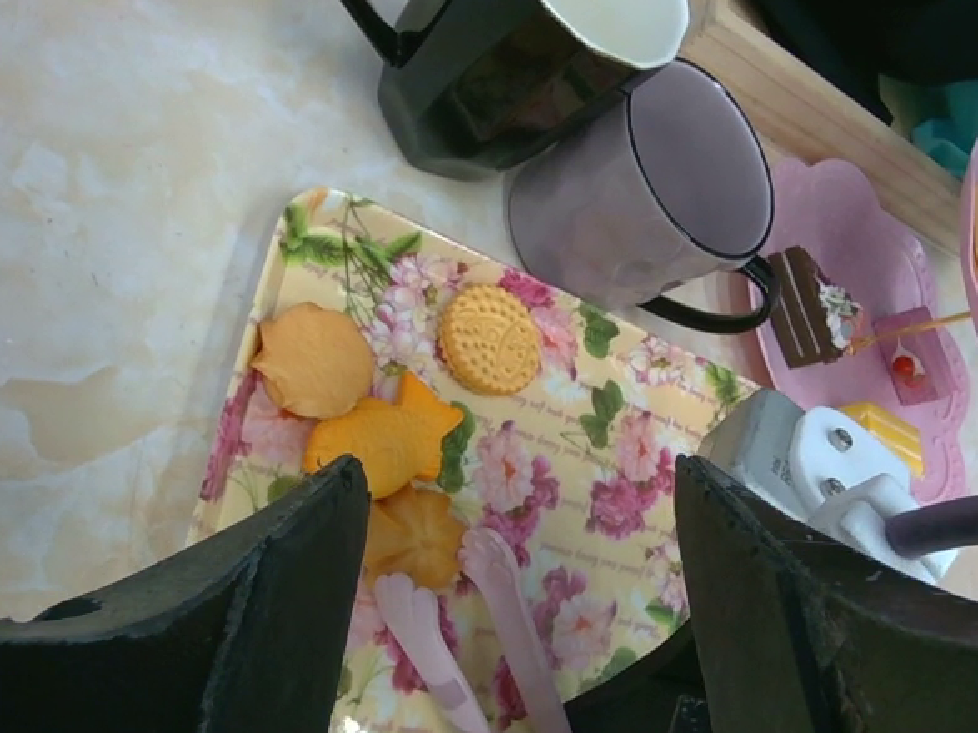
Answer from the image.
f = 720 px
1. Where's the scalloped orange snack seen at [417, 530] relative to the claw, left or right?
left
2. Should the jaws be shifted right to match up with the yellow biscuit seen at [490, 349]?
no
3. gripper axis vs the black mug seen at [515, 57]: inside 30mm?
yes
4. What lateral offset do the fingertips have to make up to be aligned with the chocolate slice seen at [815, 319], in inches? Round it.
7in to the right
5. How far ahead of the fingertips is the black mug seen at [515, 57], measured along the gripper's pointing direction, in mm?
156mm
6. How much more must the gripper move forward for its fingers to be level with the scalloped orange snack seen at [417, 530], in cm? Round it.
4cm
